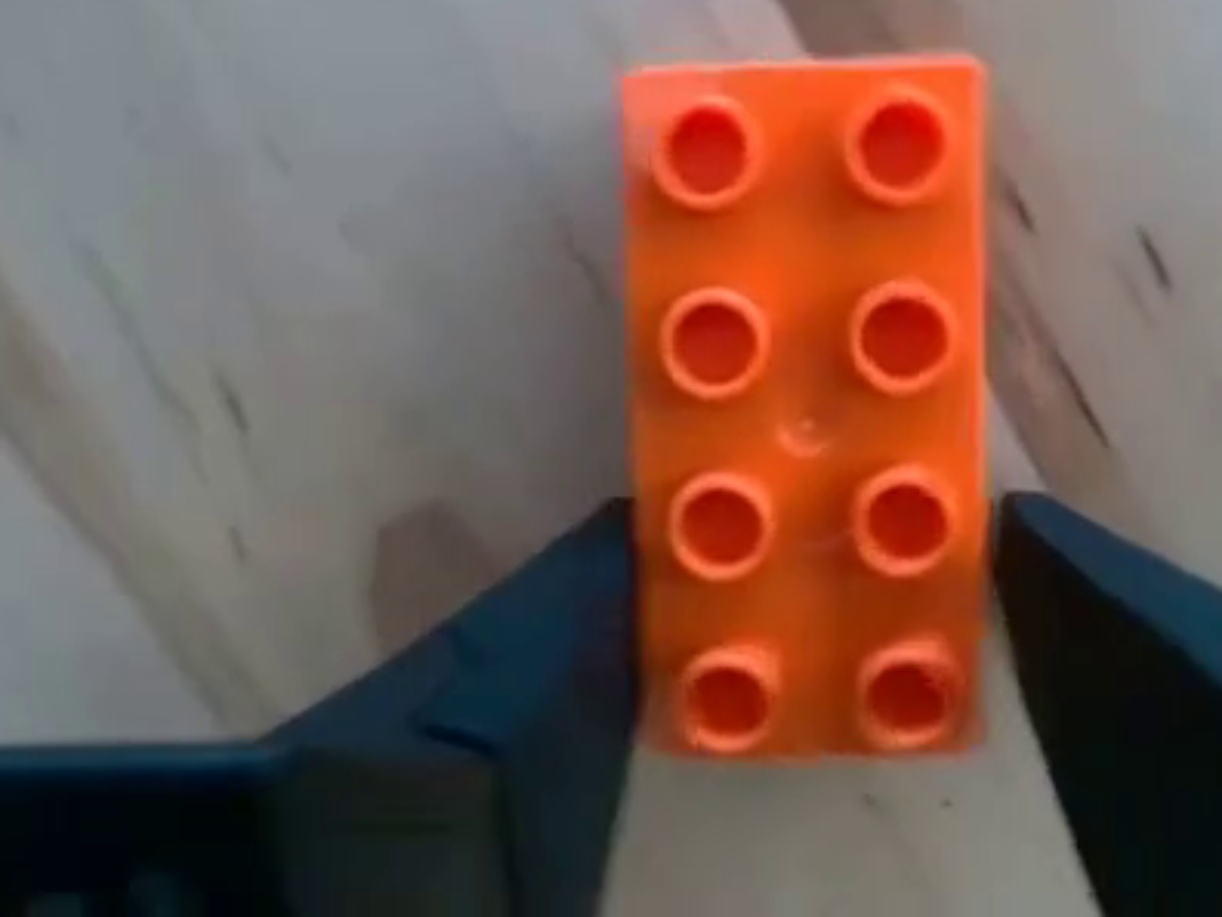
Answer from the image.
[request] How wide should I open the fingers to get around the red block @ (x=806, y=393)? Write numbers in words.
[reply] Three centimetres
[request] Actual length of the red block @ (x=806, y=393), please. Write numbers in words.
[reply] Six centimetres
